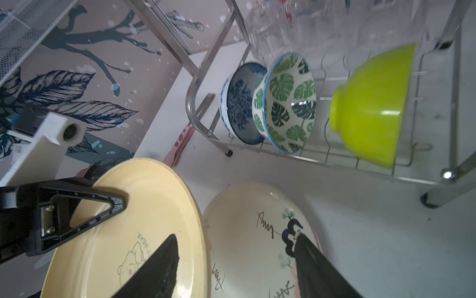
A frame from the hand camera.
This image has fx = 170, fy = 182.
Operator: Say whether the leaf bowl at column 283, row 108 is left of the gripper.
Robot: nope
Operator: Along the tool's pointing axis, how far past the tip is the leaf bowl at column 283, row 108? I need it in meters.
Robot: 0.210 m
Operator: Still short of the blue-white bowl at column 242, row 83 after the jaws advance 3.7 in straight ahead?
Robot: yep
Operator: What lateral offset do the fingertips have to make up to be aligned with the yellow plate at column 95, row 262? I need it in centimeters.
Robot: 15.7 cm left
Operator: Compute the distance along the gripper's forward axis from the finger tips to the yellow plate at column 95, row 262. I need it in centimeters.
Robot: 5.2 cm
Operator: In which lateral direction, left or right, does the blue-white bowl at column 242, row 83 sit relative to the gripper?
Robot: right
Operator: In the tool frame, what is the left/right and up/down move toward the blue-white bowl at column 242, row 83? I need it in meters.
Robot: 0.011 m right, 0.051 m up
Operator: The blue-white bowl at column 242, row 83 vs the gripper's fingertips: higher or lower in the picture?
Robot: higher
